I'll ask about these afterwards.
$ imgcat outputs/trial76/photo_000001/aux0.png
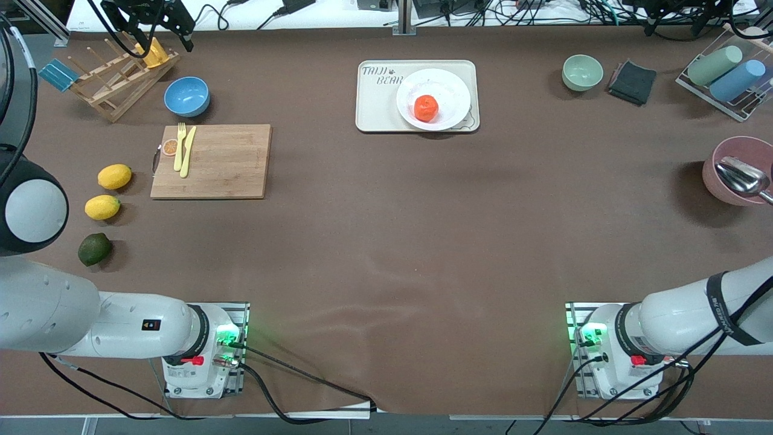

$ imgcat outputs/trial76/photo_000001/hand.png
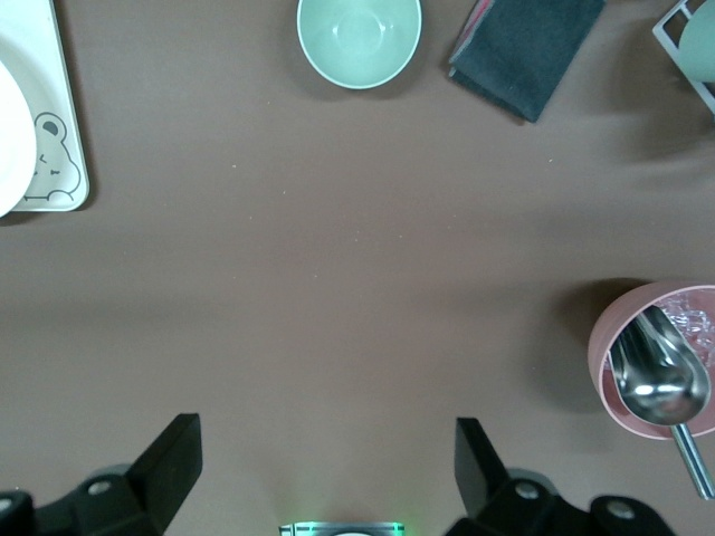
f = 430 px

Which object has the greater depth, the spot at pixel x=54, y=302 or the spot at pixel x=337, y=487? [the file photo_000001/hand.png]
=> spot at pixel x=337, y=487
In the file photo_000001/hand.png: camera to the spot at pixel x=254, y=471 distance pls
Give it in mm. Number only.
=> 648
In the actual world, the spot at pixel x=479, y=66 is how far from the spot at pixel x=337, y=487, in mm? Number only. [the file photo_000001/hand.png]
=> 607
